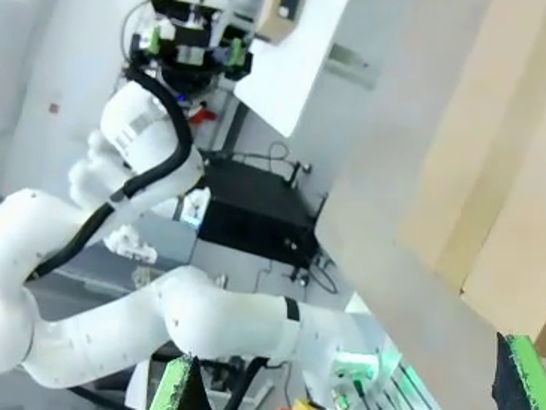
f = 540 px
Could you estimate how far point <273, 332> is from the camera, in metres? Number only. 0.859
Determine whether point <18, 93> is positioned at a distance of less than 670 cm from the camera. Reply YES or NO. YES
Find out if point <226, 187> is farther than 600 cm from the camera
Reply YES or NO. NO
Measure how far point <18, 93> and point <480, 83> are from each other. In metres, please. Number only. 5.057
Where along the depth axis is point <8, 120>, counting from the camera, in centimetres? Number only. 468.2
